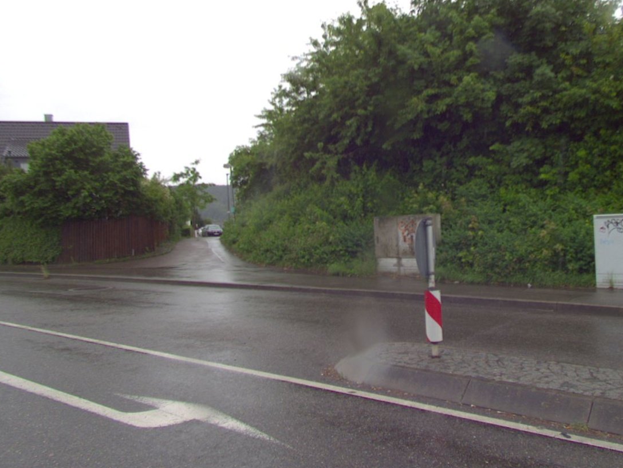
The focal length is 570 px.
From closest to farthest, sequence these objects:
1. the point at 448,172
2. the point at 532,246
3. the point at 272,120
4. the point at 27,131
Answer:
the point at 532,246, the point at 448,172, the point at 272,120, the point at 27,131

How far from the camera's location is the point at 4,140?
39.6 m

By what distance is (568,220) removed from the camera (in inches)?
524

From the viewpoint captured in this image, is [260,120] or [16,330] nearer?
[16,330]

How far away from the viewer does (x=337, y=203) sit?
59.0 ft

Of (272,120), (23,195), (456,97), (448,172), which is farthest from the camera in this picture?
(23,195)

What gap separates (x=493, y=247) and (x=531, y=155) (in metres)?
3.12

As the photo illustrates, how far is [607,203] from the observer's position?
1399 cm

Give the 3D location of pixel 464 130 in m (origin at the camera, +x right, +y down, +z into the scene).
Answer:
(4.93, -3.21, 17.98)

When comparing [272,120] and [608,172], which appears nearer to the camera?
[608,172]

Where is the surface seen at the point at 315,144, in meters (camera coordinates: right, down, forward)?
(0.16, -3.05, 20.10)

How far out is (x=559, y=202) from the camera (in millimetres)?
14366

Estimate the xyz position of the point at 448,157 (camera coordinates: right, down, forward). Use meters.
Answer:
(4.12, -2.22, 16.87)

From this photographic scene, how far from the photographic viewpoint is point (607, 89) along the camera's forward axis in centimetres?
1363

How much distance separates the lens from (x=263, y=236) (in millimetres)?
20186

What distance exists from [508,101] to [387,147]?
11.8 feet

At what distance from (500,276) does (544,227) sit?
5.53 ft

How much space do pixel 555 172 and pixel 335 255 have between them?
6411 millimetres

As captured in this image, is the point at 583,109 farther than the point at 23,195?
No

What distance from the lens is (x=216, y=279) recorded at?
1591 cm

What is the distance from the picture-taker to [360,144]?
17340 millimetres

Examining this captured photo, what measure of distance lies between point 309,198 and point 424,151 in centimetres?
487

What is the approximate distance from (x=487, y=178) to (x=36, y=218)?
58.4ft
